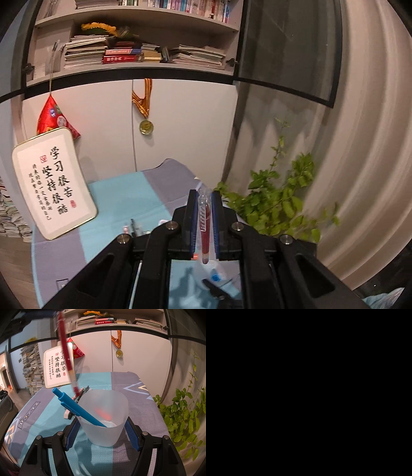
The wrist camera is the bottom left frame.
Looking at point (105,360) and point (53,376), the camera sits closer to point (53,376).
The depth of the frosted translucent plastic cup at (104,412) is one hundred fifty-seven millimetres.
The camera is separated from the slanted blue click pen at (77,408) by eighty-six millimetres.
